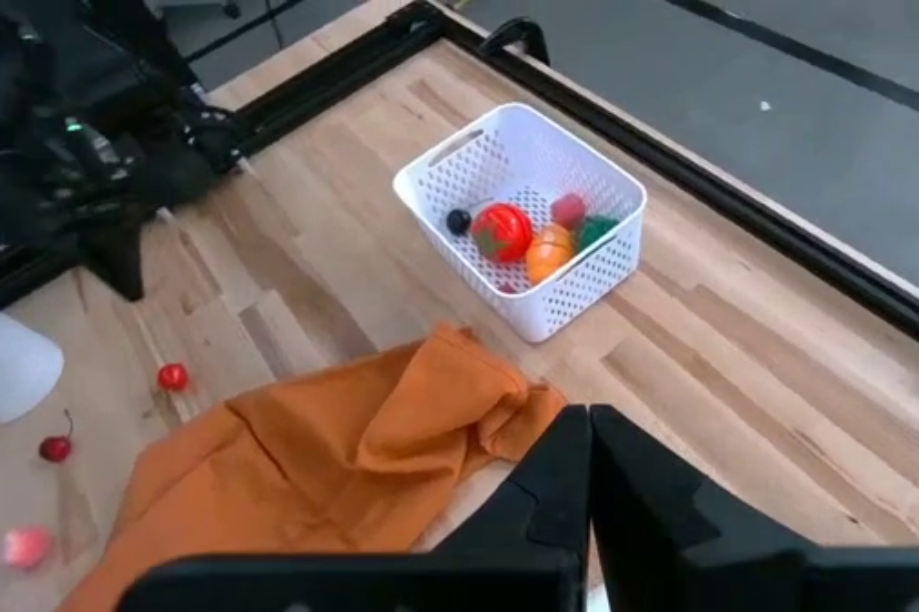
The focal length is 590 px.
What's the actual width across the red tomato located at 500,229 in cm?
about 5.5 cm
Compute the depth of the red tomato located at 500,229 in camera coordinates. I need it in cm.
about 51.7 cm
